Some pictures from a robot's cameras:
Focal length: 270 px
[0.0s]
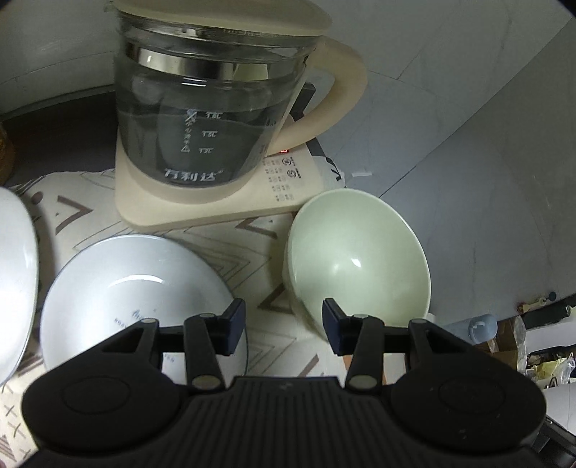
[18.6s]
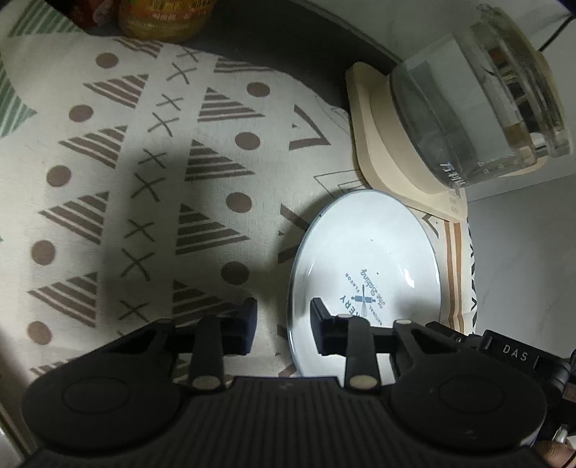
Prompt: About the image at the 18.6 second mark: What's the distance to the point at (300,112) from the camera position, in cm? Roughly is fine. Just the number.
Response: 20

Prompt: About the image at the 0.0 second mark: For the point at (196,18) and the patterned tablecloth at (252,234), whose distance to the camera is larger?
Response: patterned tablecloth at (252,234)

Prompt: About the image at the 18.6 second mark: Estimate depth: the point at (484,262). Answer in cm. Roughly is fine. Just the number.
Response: 74

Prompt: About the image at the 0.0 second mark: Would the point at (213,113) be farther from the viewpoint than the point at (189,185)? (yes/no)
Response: no

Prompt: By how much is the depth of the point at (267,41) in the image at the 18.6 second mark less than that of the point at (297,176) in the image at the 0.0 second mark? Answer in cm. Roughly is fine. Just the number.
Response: 10

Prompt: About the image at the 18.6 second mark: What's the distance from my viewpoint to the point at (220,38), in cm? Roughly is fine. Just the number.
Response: 17

